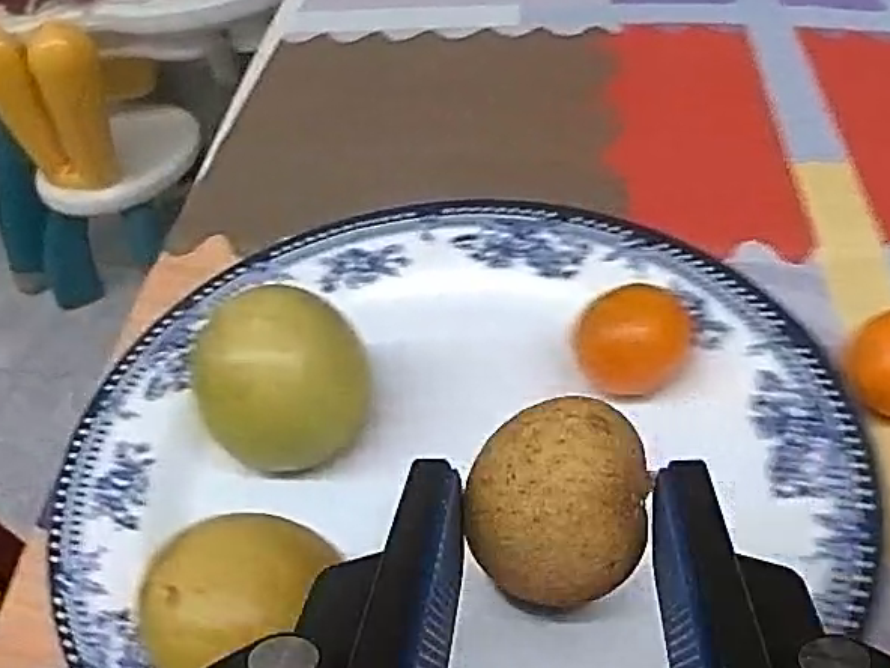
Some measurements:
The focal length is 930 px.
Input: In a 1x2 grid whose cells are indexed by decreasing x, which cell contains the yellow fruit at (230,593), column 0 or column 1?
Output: Column 1
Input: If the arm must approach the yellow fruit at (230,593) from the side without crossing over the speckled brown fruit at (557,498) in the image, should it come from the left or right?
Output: Left
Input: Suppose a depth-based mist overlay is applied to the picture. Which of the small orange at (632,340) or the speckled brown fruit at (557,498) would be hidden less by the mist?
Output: The speckled brown fruit
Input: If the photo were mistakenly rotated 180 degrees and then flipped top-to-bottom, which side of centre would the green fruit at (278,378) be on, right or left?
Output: Right
